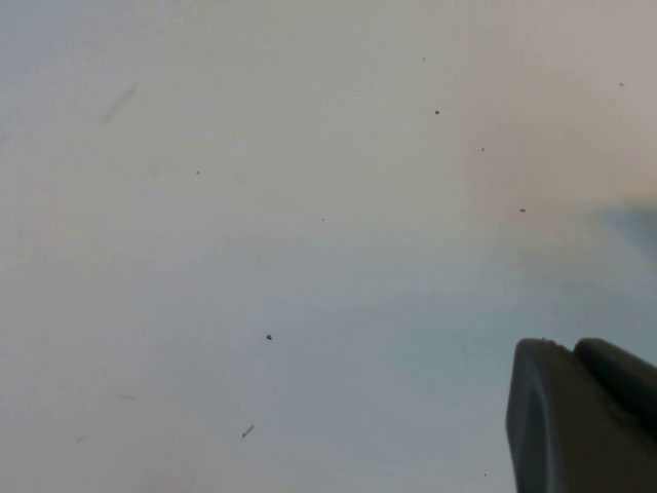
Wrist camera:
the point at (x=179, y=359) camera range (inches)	11.2
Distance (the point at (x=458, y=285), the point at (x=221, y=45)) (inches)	11.2
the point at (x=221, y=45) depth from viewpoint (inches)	18.7
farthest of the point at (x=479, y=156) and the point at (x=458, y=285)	point at (x=479, y=156)
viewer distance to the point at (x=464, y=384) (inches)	10.3
